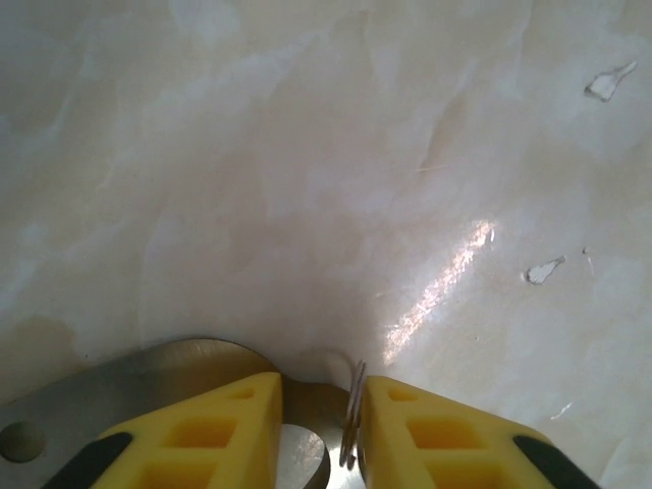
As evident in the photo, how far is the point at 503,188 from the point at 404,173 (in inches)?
1.08

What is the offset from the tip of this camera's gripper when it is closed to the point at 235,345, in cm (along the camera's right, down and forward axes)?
(-2.1, -1.1, 0.1)

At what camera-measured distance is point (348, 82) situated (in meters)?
0.093

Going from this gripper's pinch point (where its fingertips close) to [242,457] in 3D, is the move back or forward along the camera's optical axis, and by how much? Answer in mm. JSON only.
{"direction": "back", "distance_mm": 34}

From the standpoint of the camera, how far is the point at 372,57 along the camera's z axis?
93 mm

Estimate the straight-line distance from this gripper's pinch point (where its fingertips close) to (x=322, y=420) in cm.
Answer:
1.3

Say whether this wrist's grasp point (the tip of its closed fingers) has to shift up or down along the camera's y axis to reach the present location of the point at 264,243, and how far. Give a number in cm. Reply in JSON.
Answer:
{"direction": "up", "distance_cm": 3.5}

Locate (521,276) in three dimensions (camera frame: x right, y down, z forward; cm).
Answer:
(5.4, 0.8, 10.7)

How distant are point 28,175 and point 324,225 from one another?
65 mm

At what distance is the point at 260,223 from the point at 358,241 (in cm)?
2.4

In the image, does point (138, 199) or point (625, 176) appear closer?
point (138, 199)

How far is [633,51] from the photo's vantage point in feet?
0.344

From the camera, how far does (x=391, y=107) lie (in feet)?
0.313

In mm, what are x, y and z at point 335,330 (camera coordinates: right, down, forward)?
(4, 21, 100)

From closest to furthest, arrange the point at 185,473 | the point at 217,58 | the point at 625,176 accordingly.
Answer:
the point at 185,473 < the point at 217,58 < the point at 625,176

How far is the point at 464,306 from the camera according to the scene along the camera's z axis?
0.105 meters

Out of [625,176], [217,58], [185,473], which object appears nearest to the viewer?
[185,473]

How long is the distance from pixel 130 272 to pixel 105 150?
0.027m

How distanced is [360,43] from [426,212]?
0.141 feet

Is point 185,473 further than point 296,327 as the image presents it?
No

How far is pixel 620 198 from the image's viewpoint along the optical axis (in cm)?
11.0

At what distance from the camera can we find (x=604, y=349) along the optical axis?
4.54 inches

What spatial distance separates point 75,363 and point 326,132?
0.078 meters

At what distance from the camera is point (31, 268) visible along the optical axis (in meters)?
0.086

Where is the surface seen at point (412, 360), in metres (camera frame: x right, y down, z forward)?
(0.024, 0.029, 0.105)

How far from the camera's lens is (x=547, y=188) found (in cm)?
10.6
